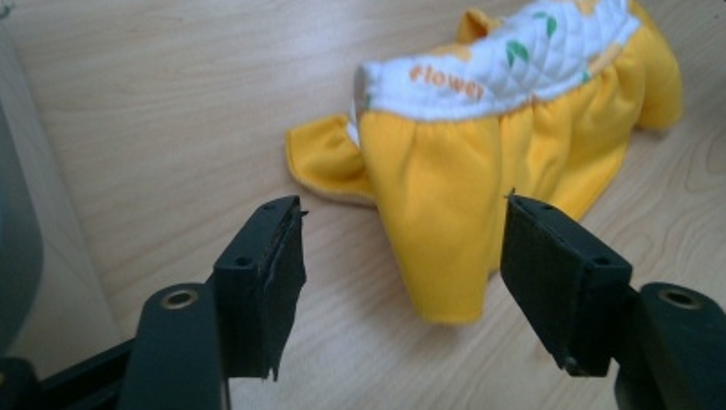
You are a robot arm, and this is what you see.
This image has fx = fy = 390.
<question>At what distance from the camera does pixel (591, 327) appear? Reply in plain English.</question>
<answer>Estimated at 7.2cm.</answer>
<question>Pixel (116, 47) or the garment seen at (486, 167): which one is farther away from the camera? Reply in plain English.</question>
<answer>Pixel (116, 47), by depth.</answer>
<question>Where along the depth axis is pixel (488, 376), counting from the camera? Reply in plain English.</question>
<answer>15.7cm.</answer>
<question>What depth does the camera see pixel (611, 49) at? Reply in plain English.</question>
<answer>Roughly 19.5cm.</answer>
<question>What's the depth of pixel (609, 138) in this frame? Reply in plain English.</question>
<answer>Approximately 20.9cm.</answer>
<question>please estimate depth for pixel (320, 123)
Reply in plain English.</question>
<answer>Roughly 20.4cm.</answer>
